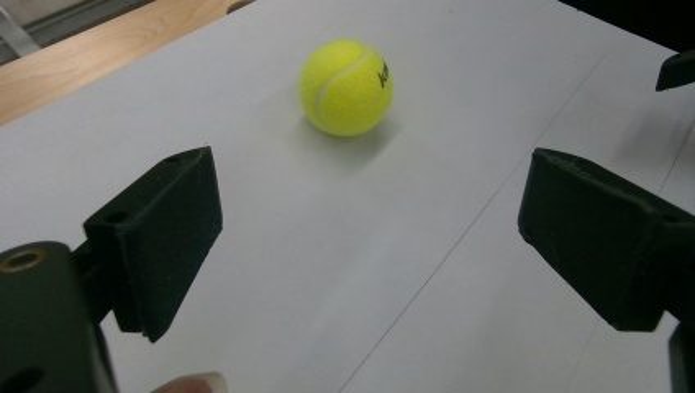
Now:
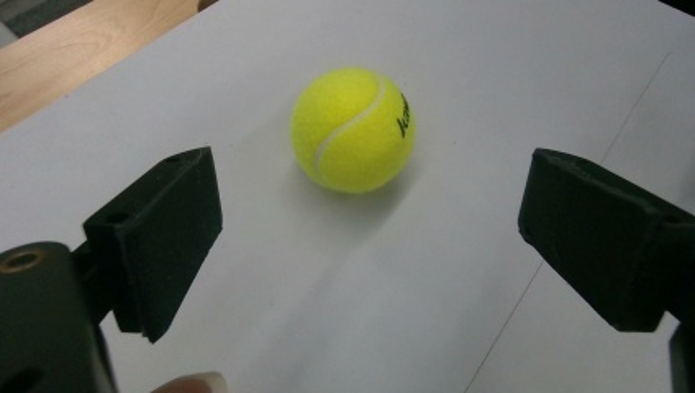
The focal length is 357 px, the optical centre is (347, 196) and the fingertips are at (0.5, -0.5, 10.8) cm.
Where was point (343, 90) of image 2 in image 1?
[339, 50]
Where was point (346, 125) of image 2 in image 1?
[340, 73]
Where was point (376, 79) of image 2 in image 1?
[363, 45]
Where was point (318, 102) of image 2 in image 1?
[320, 58]
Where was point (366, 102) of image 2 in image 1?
[355, 58]
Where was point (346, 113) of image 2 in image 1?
[340, 65]
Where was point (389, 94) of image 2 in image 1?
[372, 55]
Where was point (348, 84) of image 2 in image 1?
[342, 46]
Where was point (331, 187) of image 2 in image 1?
[329, 130]
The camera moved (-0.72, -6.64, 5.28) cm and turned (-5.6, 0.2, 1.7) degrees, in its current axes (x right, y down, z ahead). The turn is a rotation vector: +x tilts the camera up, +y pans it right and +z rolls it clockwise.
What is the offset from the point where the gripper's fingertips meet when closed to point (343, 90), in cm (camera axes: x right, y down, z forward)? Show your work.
In image 1: (339, 50)
Lens distortion: small
Without the rotation = (339, 50) rotated by (5.6, -0.2, -1.7) degrees = (332, 8)
Disparity in y = 8 - 90 = -82 px
Pixels from centre = 8 - 196 = -188 px
Depth = (focal length · move down - pixels from centre · move ahead) / disparity = (357 · (-6.64) - (-188) · 5.28) / (-82) = (-2370.48 - (-992.64)) / (-82) = -1377.84 / (-82) = 16.8 cm
Right of the camera = (x - centre x) · depth / focal length = (343 - 347) · 16.8 / 357 = -0.2 cm
Down from the camera = (y - centre y) · depth / focal length = (90 - 196) · 16.8 / 357 = -5.0 cm
From the fingertips = (right, down, depth) - fingertips = (-0.2, -5.0, 16.8) - (0.5, -0.5, 10.8) = (-0.7, -4.5, 6.0) cm
Between the fingers? no
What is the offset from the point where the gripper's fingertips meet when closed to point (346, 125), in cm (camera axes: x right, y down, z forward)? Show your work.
In image 1: (340, 73)
Lens distortion: small
Without the rotation = (340, 73) rotated by (5.6, -0.2, -1.7) degrees = (334, 33)
Disparity in y = 33 - 125 = -92 px
Pixels from centre = 33 - 196 = -163 px
Depth = (focal length · move down - pixels from centre · move ahead) / disparity = (357 · (-6.64) - (-163) · 5.28) / (-92) = (-2370.48 - (-860.64)) / (-92) = -1509.84 / (-92) = 16.4 cm
Right of the camera = (x - centre x) · depth / focal length = (346 - 347) · 16.4 / 357 = 0.0 cm
Down from the camera = (y - centre y) · depth / focal length = (125 - 196) · 16.4 / 357 = -3.3 cm
From the fingertips = (right, down, depth) - fingertips = (0.0, -3.3, 16.4) - (0.5, -0.5, 10.8) = (-0.5, -2.8, 5.6) cm
Between the fingers? no
